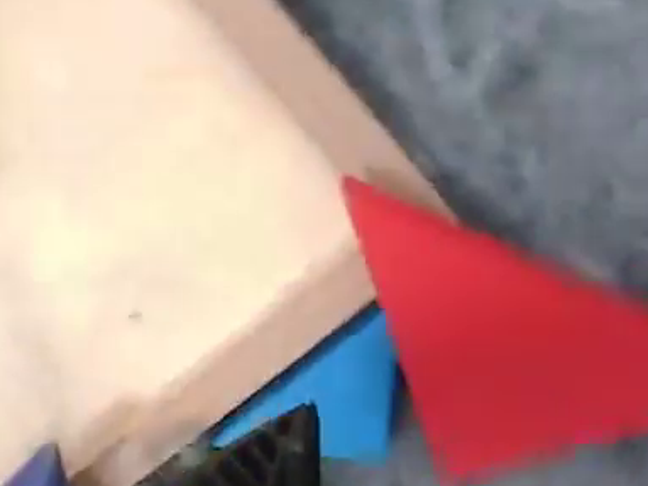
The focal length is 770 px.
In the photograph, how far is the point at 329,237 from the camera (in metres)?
0.138

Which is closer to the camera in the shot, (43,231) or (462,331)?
(462,331)

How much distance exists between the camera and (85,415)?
0.149 meters

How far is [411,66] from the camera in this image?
0.440ft

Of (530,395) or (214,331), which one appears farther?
(214,331)

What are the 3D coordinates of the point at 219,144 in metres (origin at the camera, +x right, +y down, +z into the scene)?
(-0.018, -0.017, 0.135)

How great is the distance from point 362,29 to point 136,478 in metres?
0.092

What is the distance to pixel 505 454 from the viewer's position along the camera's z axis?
12.4cm

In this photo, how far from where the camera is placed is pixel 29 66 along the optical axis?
132mm

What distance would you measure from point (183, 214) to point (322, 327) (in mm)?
32

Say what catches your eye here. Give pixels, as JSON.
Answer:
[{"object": "red tangram triangle", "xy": [528, 342]}]

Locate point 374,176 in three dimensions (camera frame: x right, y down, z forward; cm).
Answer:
(0.9, -1.1, 13.0)

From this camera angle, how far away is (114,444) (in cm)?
14.5

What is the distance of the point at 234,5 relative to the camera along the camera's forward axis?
12.3cm

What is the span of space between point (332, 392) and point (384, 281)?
3.1cm

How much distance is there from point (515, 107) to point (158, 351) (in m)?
0.079

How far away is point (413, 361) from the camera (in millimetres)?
123
